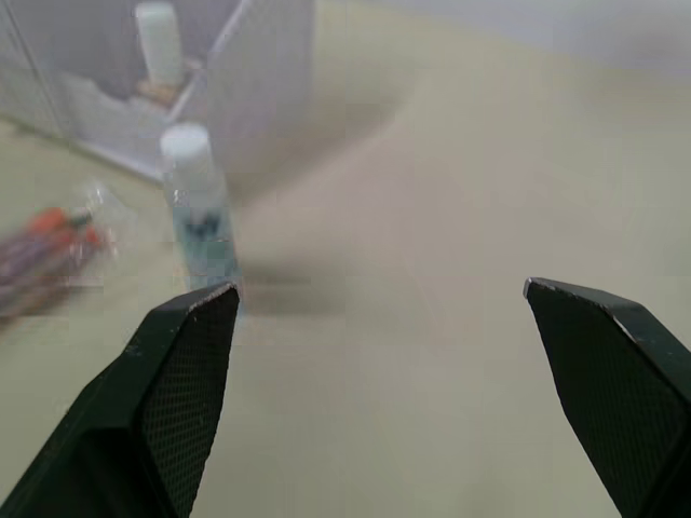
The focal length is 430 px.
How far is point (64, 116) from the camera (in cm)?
31.4
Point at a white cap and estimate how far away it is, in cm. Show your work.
Pixel: (186, 148)
Edge pixels: (179, 124), (196, 183)
Size in pixels = √((196 - 179)² + (183 - 124)²) = 61 px
Real size ≈ 2.8 cm
Distance = focal length · real size / size in pixels = 430 · 2.8 / 61 = 19.7 cm
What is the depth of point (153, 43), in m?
0.254
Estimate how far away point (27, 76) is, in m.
0.293
